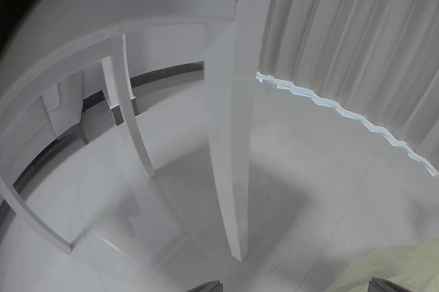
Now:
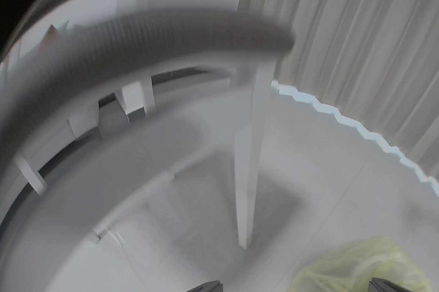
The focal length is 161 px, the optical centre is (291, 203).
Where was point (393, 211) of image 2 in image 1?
[410, 208]
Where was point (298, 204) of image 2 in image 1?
[305, 201]
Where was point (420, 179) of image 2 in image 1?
[431, 173]
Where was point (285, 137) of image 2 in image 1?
[284, 129]
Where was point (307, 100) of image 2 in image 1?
[305, 94]
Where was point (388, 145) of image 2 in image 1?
[395, 139]
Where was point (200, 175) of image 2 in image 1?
[185, 171]
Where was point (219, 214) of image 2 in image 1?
[207, 217]
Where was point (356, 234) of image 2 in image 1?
[375, 237]
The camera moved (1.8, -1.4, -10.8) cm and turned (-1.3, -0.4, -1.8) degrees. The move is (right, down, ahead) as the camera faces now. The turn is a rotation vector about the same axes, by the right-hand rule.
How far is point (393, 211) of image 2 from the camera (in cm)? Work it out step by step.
Same point in image 1: (410, 208)
Lens distortion: too large to triangulate
Estimated depth ~ 68.4 cm
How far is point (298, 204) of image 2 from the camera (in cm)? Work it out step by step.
Same point in image 1: (305, 201)
Lens distortion: small
With the camera's turn undone = (305, 201) rotated by (1.3, 0.4, 1.8) degrees = (306, 198)
Disparity in x = 306 - 298 = 8 px, too small to triangulate
Estimated depth ~ 56.7 cm
